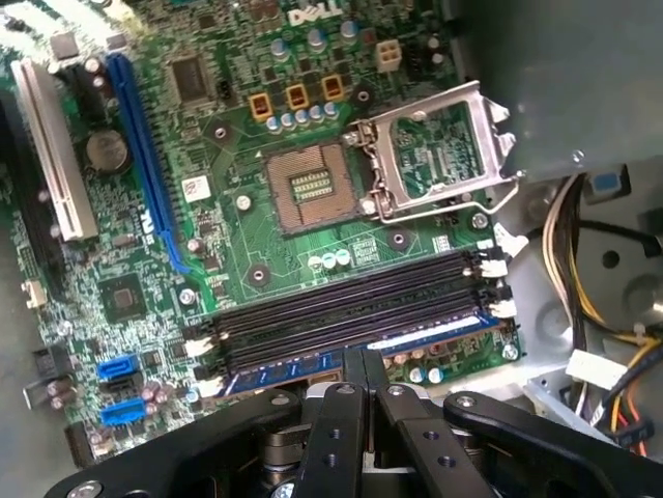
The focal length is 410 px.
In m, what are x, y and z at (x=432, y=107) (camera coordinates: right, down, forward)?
(0.047, -0.069, 0.192)

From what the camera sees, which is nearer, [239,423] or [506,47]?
[239,423]

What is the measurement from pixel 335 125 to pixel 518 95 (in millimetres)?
85

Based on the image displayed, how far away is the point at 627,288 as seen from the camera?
0.744 ft

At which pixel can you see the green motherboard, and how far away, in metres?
(239, 239), 0.211 metres

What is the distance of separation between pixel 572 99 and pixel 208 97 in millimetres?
161

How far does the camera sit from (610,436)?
195mm

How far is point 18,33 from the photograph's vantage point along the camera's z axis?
0.201 meters

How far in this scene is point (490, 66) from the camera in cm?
19.0

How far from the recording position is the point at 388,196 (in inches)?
8.13

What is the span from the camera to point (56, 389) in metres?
0.204

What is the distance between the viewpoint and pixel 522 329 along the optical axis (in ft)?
0.745

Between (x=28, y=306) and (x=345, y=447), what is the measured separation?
7.84 inches

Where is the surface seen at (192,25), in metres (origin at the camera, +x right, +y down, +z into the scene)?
(-0.070, -0.114, 0.203)

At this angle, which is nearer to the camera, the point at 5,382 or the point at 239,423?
the point at 239,423

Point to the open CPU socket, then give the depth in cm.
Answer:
[312,187], 20.9 cm

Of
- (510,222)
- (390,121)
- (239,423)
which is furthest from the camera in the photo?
(510,222)

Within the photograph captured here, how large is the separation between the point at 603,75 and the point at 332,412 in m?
0.128

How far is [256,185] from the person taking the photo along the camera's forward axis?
0.686ft
